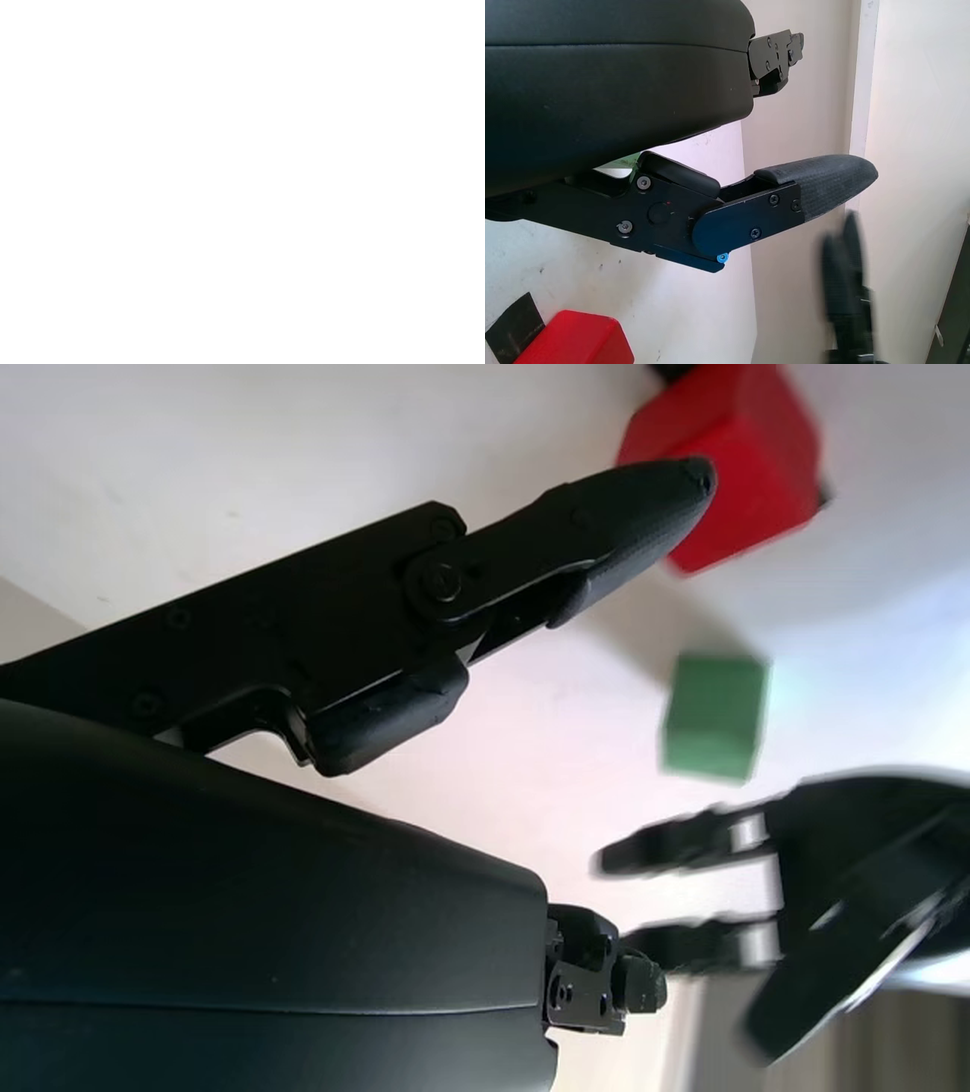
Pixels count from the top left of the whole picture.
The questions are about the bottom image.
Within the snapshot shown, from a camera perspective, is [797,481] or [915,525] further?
[915,525]

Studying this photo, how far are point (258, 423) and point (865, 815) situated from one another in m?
0.316

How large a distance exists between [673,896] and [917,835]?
437mm

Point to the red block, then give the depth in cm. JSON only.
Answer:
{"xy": [727, 463], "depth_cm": 17.3}

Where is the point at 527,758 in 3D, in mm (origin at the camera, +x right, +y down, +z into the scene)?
(23, 22, 472)

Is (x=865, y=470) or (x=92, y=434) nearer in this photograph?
(x=865, y=470)

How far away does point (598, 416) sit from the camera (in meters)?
0.224

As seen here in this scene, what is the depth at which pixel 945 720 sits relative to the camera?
0.286 m

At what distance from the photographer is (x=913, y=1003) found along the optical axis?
1.420m

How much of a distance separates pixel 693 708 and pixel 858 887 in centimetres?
11.9

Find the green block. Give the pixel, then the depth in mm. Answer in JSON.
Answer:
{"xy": [716, 717], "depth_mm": 293}

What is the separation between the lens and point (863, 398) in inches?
7.44

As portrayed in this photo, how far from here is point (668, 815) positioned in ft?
1.546

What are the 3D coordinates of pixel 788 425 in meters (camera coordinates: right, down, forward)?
(0.092, -0.096, 0.186)

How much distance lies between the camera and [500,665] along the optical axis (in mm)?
381

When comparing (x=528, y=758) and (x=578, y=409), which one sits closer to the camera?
(x=578, y=409)

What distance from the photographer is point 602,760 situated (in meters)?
0.436

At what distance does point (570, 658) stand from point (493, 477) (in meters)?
0.120

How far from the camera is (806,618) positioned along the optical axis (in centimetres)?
26.8
